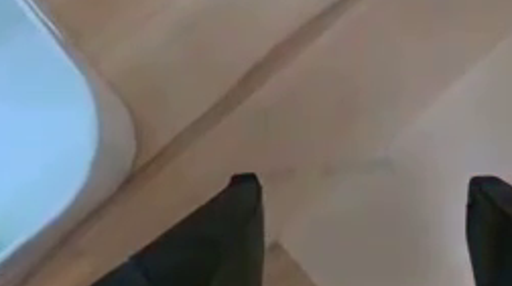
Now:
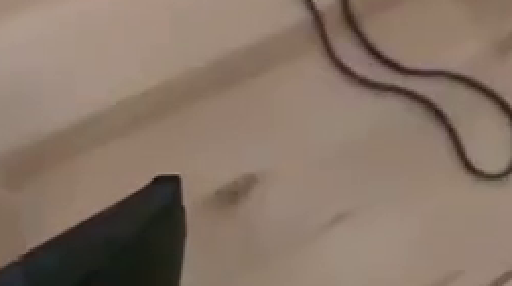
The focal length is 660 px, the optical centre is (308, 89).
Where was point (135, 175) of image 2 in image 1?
out of view
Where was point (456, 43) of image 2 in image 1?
out of view
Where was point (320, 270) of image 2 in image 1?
out of view
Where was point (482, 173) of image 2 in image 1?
out of view
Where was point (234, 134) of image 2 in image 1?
out of view
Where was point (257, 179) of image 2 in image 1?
out of view
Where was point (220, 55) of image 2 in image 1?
out of view
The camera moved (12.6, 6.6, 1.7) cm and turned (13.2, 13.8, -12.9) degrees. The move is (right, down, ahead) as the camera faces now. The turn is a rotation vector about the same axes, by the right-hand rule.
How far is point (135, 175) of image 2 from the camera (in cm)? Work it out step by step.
In image 1: out of view, so can't triangulate
Estimated depth ~ 23.1 cm
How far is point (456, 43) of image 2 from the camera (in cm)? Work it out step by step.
In image 1: out of view, so can't triangulate
Estimated depth ~ 28.9 cm
